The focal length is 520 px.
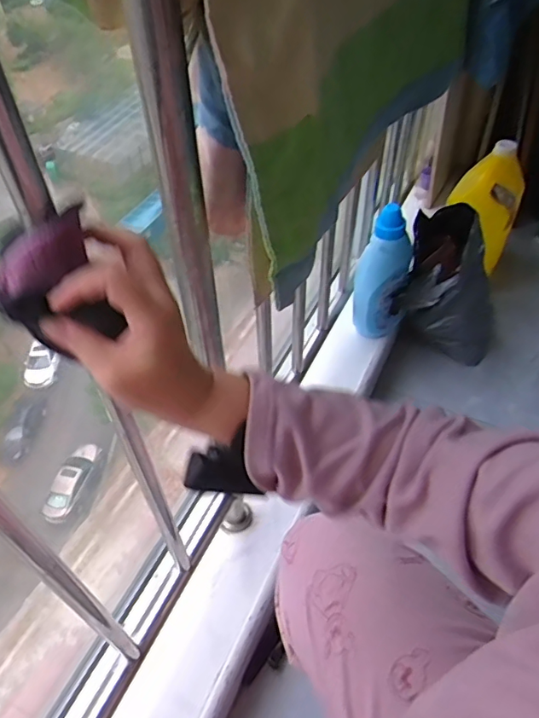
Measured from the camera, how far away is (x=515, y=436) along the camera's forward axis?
353 mm

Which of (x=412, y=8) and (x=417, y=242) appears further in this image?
(x=417, y=242)

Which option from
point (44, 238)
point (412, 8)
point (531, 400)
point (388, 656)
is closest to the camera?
point (44, 238)

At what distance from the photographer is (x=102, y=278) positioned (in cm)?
31.5

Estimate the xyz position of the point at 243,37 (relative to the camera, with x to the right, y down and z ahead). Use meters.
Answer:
(-0.016, -0.203, 0.326)

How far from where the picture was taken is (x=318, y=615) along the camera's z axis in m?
0.61

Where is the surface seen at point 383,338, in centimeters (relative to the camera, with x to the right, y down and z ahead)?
(25.8, -4.7, 117.2)

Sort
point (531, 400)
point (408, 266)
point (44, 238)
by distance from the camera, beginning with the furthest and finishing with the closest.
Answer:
point (531, 400) > point (408, 266) > point (44, 238)

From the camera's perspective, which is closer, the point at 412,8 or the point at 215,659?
the point at 412,8

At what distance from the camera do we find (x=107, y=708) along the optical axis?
0.67m

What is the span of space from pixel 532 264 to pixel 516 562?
51.20 inches

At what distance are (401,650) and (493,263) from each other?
3.644ft

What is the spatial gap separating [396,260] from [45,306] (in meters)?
0.83

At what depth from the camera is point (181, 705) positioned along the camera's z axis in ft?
3.37

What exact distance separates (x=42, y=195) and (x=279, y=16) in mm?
186

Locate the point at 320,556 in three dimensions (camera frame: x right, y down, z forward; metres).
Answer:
(0.064, 0.249, 0.650)

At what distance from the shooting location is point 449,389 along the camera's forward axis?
1.22 meters

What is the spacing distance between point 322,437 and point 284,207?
0.598 ft

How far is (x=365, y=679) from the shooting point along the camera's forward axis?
556mm

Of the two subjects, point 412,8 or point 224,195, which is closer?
point 224,195

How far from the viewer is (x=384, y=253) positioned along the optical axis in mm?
1017

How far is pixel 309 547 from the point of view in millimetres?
665

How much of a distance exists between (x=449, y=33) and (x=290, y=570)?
78.3cm
